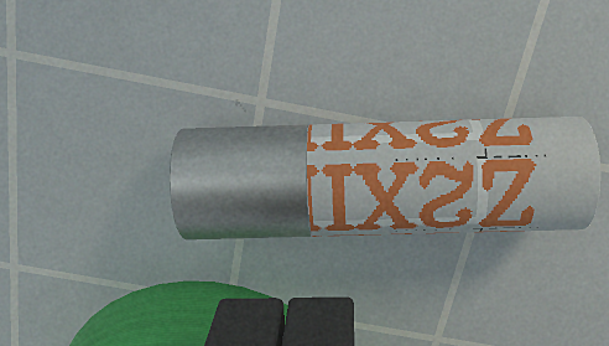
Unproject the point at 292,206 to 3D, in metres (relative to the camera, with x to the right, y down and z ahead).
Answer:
(-0.002, 0.005, 0.100)

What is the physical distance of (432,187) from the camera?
3.84 inches

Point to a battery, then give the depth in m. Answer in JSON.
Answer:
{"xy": [385, 177], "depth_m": 0.098}

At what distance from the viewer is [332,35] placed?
10.8 centimetres

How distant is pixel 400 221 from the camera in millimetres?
100

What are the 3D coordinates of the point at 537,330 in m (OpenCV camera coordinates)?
(0.046, 0.031, 0.128)

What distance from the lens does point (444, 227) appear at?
102 mm

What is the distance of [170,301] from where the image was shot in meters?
0.122

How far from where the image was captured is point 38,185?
0.399 feet

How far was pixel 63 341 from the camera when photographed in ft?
0.444

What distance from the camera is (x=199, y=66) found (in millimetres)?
111
